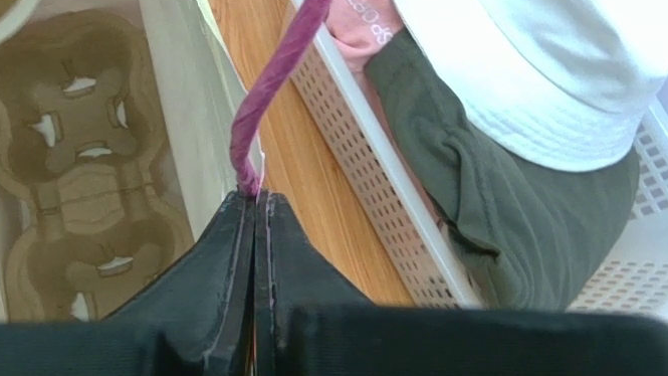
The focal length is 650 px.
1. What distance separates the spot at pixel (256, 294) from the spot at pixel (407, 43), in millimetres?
334 mm
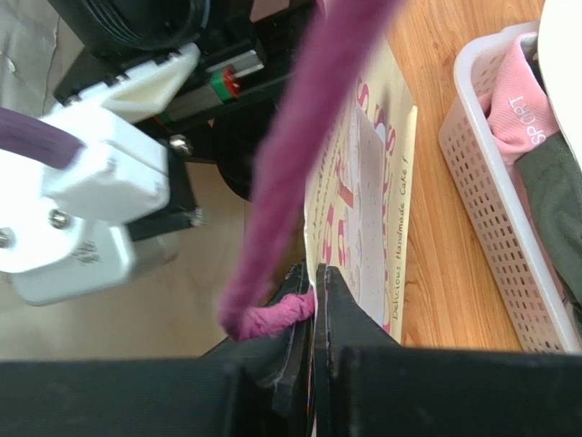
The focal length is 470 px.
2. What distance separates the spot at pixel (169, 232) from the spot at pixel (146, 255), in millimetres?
8 mm
